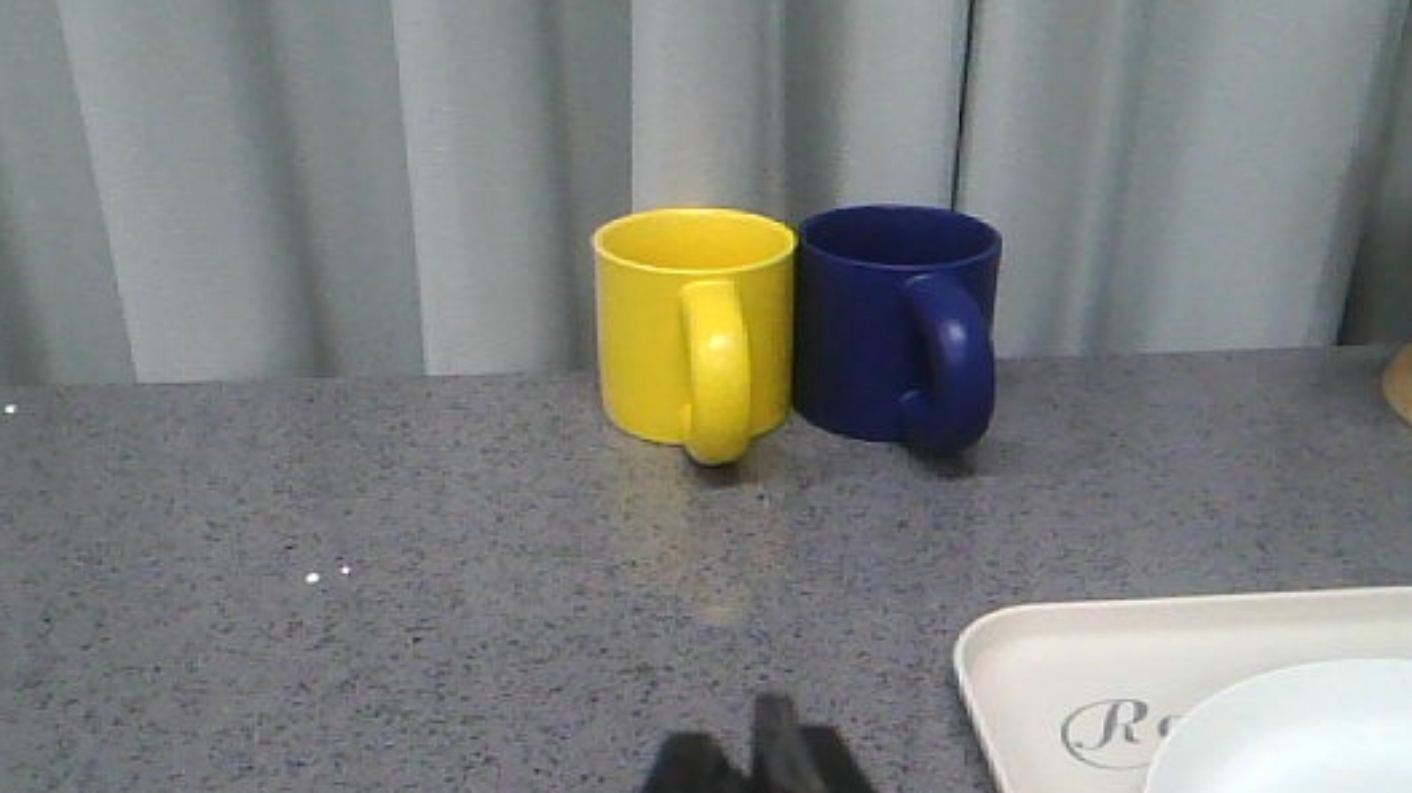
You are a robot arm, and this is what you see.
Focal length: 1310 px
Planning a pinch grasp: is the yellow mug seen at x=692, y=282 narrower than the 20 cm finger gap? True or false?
True
